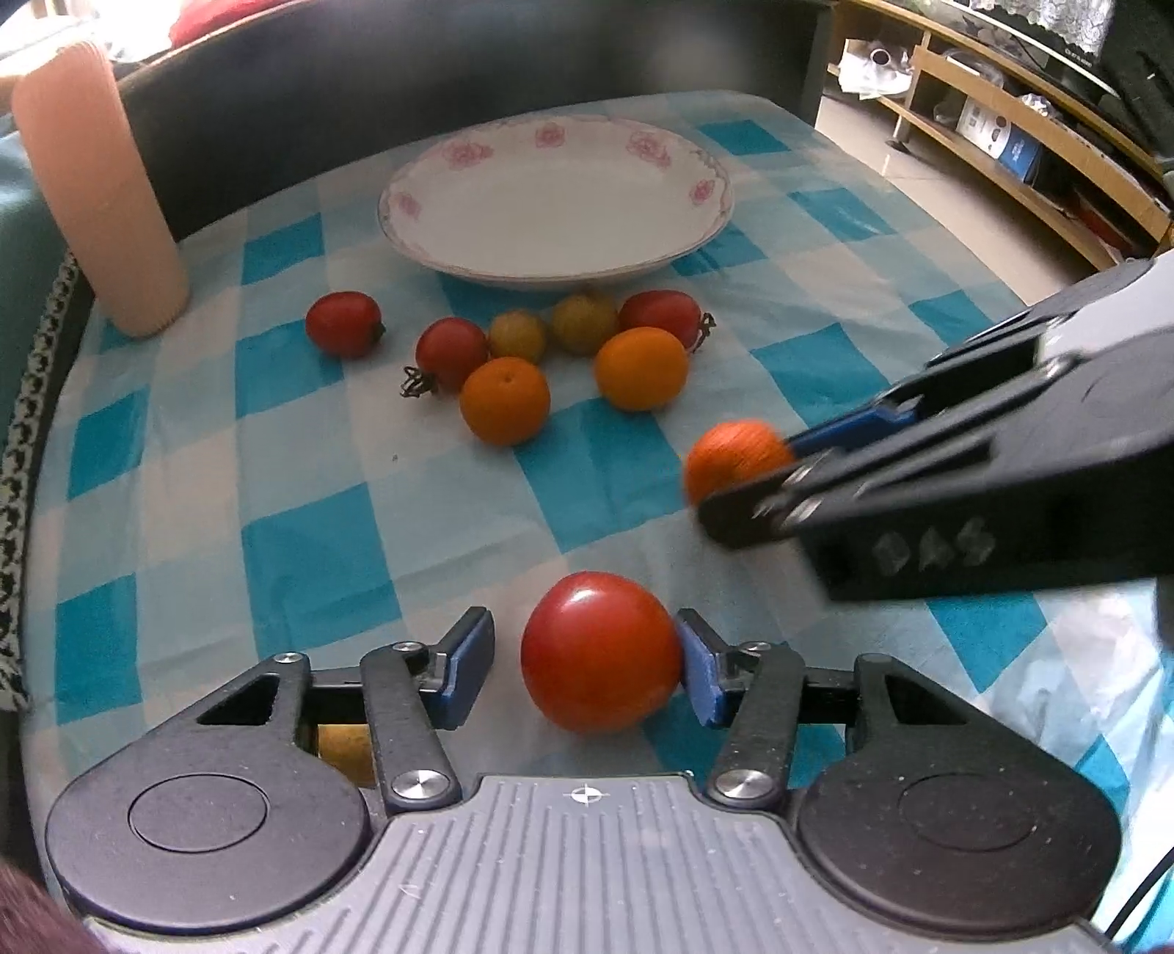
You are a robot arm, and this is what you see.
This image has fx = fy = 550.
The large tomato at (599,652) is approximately 4.0 cm in width.
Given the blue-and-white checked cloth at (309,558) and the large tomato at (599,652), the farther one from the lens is the blue-and-white checked cloth.
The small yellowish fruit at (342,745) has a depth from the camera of 12.7 cm.
